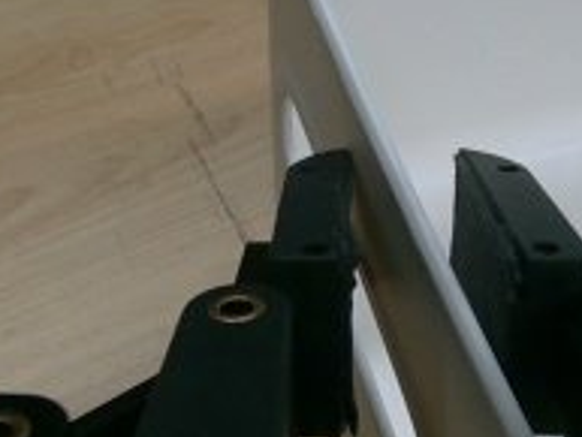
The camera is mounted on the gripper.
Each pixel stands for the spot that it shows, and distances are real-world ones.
<question>How far does the spot at (x=441, y=161) sit from the spot at (x=499, y=40)?</question>
<answer>About 5.0 centimetres.</answer>
<question>What's the as-the-crow-flies distance from the spot at (x=474, y=188) to the spot at (x=170, y=417)?</question>
<answer>approx 5.9 centimetres</answer>
<question>Which is nearer in depth, the spot at (x=523, y=245) or the spot at (x=40, y=49)?</question>
<answer>I'd say the spot at (x=523, y=245).</answer>
<question>Which is nearer to us in this shot, the spot at (x=499, y=40) or the spot at (x=474, y=188)?</question>
<answer>The spot at (x=474, y=188) is the nearer one.</answer>
<question>camera to the spot at (x=441, y=161) distance pls</question>
<answer>I'd estimate 25.1 centimetres.</answer>
<question>What's the distance from my viewpoint to the spot at (x=170, y=417)?</question>
<answer>6.1 centimetres or so.</answer>
<question>Work out how far the spot at (x=303, y=179) is from the camera's viewpoint.</question>
<answer>Somewhere near 10.3 centimetres.</answer>
<question>Can you measure the spot at (x=523, y=245) to the spot at (x=40, y=49)?</question>
<answer>Straight line: 25.7 centimetres.</answer>
